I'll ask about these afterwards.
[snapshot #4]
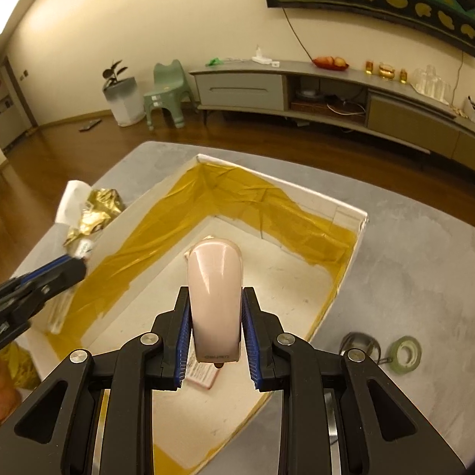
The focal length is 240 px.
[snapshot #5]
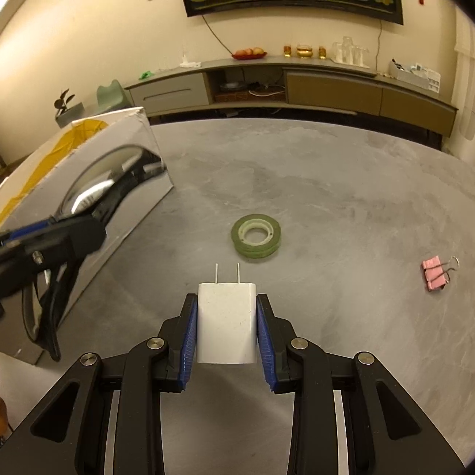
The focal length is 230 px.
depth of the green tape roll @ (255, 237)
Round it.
22 centimeters, roughly.
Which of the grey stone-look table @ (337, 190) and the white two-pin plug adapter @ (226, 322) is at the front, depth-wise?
Should be the white two-pin plug adapter.
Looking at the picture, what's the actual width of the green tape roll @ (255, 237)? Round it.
roughly 5 centimeters
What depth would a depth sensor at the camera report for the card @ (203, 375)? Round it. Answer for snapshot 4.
Approximately 22 centimeters.
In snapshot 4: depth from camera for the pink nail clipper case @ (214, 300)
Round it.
9 centimeters, roughly.
